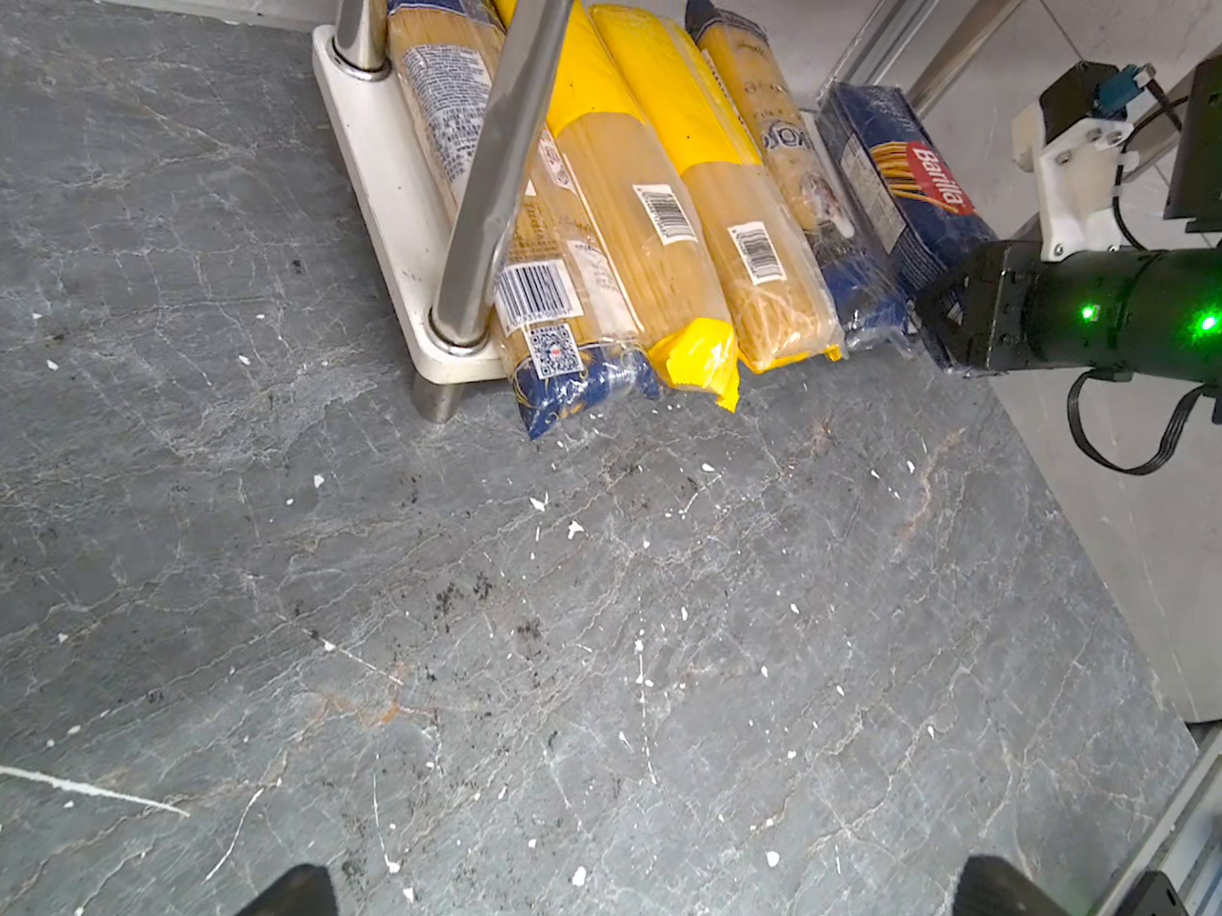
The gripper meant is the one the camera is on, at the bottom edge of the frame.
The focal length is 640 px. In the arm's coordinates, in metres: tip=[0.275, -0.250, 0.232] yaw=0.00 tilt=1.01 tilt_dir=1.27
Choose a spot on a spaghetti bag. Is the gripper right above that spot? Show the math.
Spaghetti bag: at (787, 325)
Spot straight below the gripper: (421, 904)
Gap right in the picture ≈ 0.143 m
Gap up in the picture ≈ 0.271 m
Picture right, in the arm's axes = (cos(yaw), sin(yaw)) = (cos(0.00), sin(0.00)) = (1.000, 0.000)
Picture up, in the arm's axes = (-sin(yaw), cos(yaw)) = (0.000, 1.000)
Move = gap right * picture right + gap up * picture up = 0.143 * (1.000, 0.000) + 0.271 * (0.000, 1.000) = (0.143, 0.271) m
Target = tip + move = (0.275, -0.250) + (0.143, 0.271) = (0.418, 0.021) m
Length of the move = sqrt(0.143^2 + 0.271^2) = 0.306 m
Lined up (within 0.02 m)? 0.306 >= 0.02, so no
